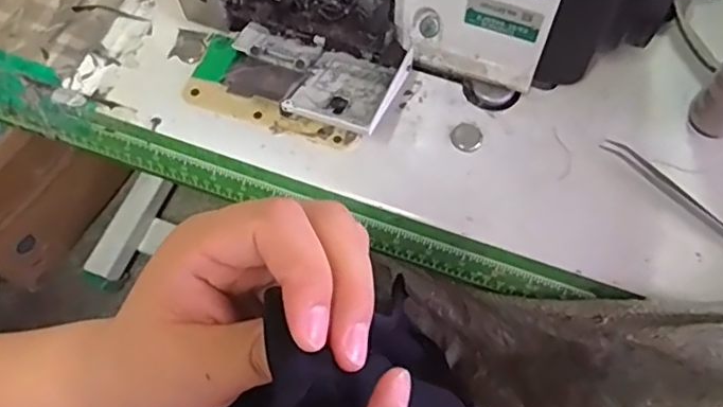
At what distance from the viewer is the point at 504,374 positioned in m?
0.683

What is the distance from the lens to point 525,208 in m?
0.449

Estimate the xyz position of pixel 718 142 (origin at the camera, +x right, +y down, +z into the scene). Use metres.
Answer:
(0.279, -0.047, 0.468)

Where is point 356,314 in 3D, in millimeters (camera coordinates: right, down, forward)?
(-1, 35, 188)

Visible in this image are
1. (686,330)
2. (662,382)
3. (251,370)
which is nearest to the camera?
(251,370)

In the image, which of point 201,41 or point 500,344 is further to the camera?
point 500,344

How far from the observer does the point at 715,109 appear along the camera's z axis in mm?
450

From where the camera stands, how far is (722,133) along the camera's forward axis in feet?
1.528

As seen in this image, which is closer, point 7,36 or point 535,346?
point 7,36

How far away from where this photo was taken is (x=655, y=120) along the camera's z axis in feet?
1.570

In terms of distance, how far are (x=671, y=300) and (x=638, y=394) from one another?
183 mm

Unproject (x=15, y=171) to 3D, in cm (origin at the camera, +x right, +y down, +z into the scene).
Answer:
(-57.7, -5.3, 103.3)

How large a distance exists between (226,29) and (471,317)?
15.21 inches

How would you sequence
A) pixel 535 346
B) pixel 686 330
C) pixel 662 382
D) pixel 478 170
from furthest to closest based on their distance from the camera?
pixel 535 346
pixel 662 382
pixel 478 170
pixel 686 330

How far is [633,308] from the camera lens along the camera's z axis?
409 mm

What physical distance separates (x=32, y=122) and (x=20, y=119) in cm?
1.0

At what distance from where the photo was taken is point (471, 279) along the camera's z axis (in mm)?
451

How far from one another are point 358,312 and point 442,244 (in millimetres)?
266

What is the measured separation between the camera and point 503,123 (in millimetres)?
484

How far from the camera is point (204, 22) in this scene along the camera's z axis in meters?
0.527

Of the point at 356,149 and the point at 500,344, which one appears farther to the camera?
the point at 500,344

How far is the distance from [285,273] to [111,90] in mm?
391

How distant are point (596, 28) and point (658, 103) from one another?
0.104 m
